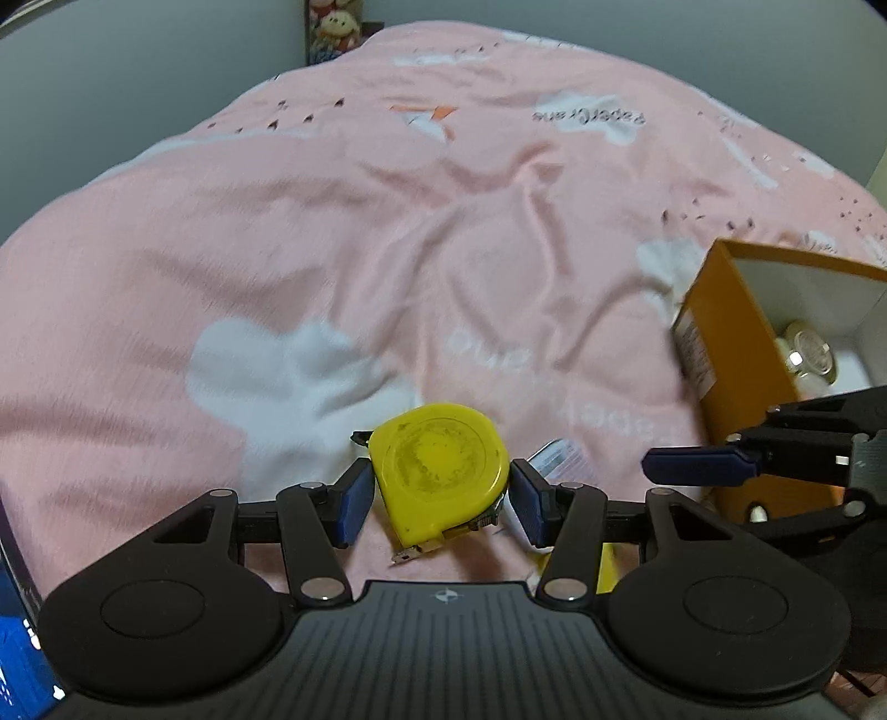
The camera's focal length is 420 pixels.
What's the camera depth reading for the pink bedspread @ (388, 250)?
1: 24.3 centimetres
2: 11.8 centimetres
Answer: 1: 24.3 centimetres
Can you tell whether the yellow tape measure is broader than 3.1 centimetres?
1: No
2: Yes
Answer: 2: Yes
Okay, the yellow tape measure versus the open orange box: which one's closer to the camera?
1: the yellow tape measure
2: the open orange box
Answer: 1: the yellow tape measure
From where this photo was taken, how far away is the tin?
1: 21.7 centimetres
2: 92.7 centimetres
3: 10.5 centimetres
4: 44.9 centimetres
Answer: 1: 21.7 centimetres
